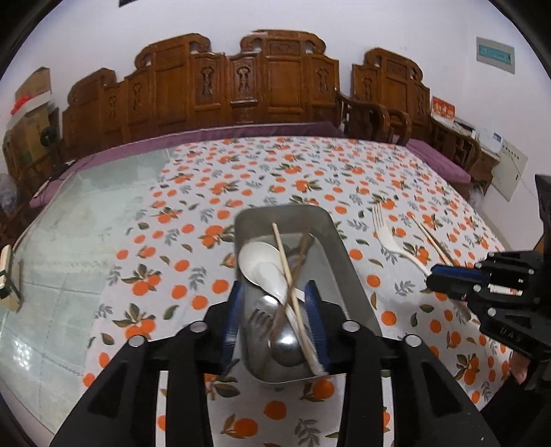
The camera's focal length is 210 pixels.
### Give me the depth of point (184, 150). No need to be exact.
57 cm.

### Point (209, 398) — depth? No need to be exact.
15 cm.

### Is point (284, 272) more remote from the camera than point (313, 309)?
Yes.

